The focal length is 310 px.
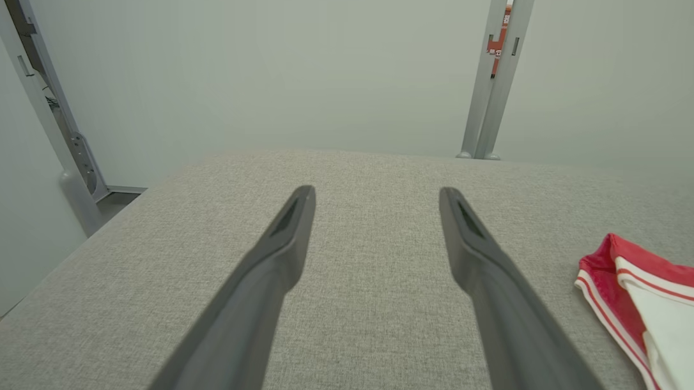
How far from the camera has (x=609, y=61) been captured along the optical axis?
58.9 centimetres

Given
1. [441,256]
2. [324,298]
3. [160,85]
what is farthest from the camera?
[160,85]

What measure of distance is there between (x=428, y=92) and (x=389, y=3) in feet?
0.648

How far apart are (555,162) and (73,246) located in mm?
1104

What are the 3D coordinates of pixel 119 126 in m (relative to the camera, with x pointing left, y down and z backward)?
(0.576, -0.176, -0.807)

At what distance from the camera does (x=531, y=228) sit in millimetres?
288

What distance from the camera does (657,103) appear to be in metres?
0.622

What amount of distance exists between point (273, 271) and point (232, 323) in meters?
0.015

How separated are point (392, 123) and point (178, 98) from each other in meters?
0.507

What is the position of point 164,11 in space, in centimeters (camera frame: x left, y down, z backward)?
(37.8, -38.1, -64.0)

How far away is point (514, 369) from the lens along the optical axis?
5.6 centimetres

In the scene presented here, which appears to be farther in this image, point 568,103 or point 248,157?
point 568,103

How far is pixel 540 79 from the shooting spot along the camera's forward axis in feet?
2.059

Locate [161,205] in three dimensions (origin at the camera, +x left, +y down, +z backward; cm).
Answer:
(20.2, 1.0, -35.4)

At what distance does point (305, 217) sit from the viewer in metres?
0.093

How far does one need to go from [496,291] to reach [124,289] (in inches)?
11.11

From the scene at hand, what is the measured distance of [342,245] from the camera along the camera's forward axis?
0.276 meters

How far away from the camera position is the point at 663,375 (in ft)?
0.566

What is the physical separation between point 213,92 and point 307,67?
23.2 centimetres

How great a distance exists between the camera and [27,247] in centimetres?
58.4

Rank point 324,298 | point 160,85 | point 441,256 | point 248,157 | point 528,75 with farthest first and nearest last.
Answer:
1. point 160,85
2. point 528,75
3. point 248,157
4. point 441,256
5. point 324,298

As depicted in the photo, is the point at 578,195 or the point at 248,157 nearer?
the point at 578,195
